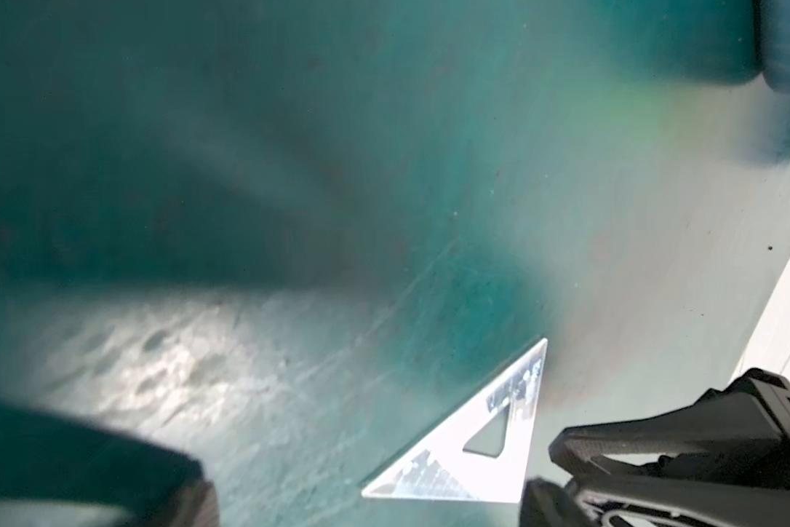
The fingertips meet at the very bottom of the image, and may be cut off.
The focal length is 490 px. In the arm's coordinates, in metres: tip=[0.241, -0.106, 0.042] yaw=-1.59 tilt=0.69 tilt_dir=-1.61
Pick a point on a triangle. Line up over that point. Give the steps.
Triangle: pixel (443, 470)
Where the gripper would land: (289, 413)
Gap right in the image ≈ 0.059 m
Gap up in the image ≈ -0.068 m
Image right, in the arm's axes = (cos(yaw), sin(yaw)) = (cos(-1.59), sin(-1.59)) = (-0.019, -1.000)
Image up, in the arm's axes = (-sin(yaw), cos(yaw)) = (1.000, -0.019)
Move = gap right * image right + gap up * image up = 0.059 * (-0.019, -1.000) + (-0.068) * (1.000, -0.019) = (-0.069, -0.058) m
Target = tip + move = (0.241, -0.106) + (-0.069, -0.058) = (0.172, -0.164) m
Distance to move = sqrt((-0.069)^2 + (-0.058)^2) = 0.090 m
Lined up before moving (within 0.02 m)? 0.090 >= 0.02, so no
